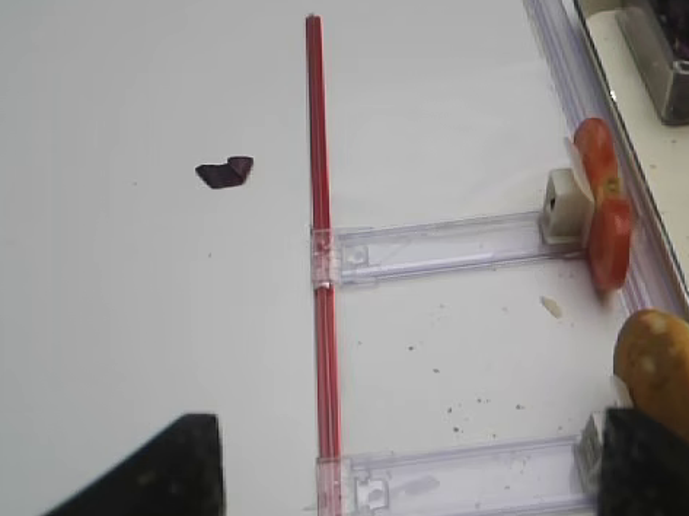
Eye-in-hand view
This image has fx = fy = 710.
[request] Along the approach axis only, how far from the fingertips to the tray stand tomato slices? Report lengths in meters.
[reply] 0.239 metres.
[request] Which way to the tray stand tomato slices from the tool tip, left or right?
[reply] Right.
